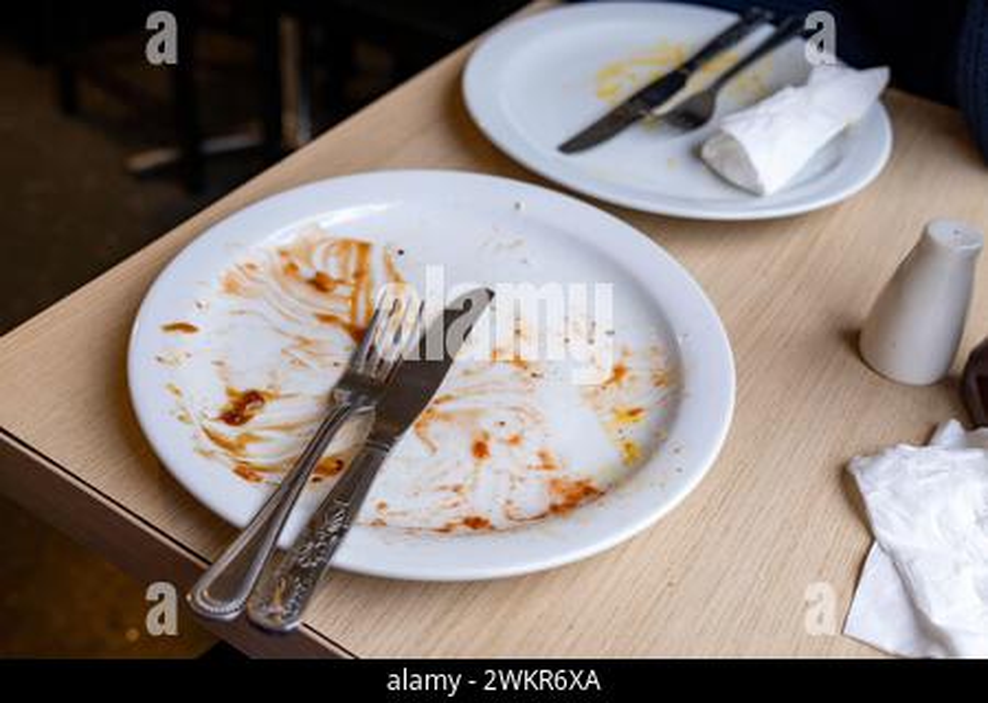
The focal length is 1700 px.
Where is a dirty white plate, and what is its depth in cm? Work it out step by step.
Pixel: (488, 414)
Opposite edges: (132, 335), (730, 409)
Apparent size = sqrt((730 - 132)^2 + (409 - 335)^2) = 603 px
Physical size: about 28.9 cm
Depth = focal length * physical size / apparent size = 1700 * 28.9 / 603 = 81.5 cm
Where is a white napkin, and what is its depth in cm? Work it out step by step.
Pixel: (791, 126)
Opposite edges: (714, 170), (885, 69)
Apparent size = sqrt((885 - 714)^2 + (170 - 69)^2) = 199 px
Physical size: about 11.5 cm
Depth = focal length * physical size / apparent size = 1700 * 11.5 / 199 = 98.2 cm
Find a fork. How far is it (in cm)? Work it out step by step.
Pixel: (282, 501)
Opposite edges: (205, 616), (409, 299)
Apparent size = sqrt((409 - 205)^2 + (616 - 299)^2) = 377 px
Physical size: about 16.3 cm
Depth = focal length * physical size / apparent size = 1700 * 16.3 / 377 = 73.5 cm
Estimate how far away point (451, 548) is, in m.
0.72
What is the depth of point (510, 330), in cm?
85.9
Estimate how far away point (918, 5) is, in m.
1.19
